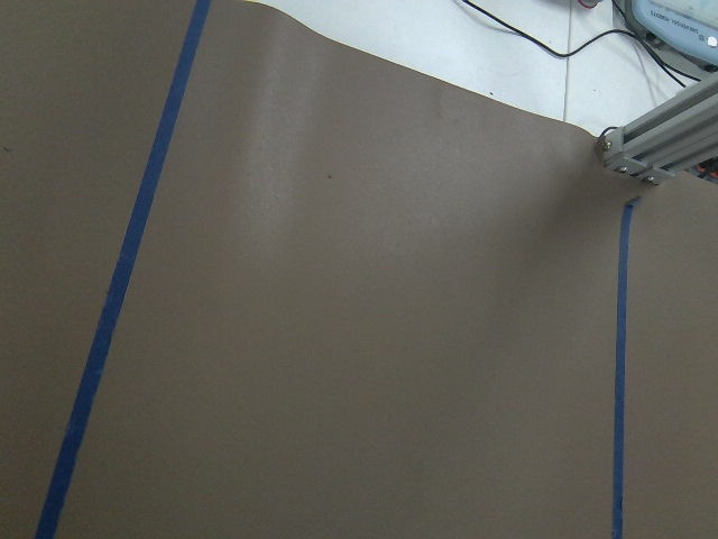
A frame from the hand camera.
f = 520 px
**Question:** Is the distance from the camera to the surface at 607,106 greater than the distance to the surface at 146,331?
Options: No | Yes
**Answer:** Yes

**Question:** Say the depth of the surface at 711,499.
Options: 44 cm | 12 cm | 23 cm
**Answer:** 44 cm

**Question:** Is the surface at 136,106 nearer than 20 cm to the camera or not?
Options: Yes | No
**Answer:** No

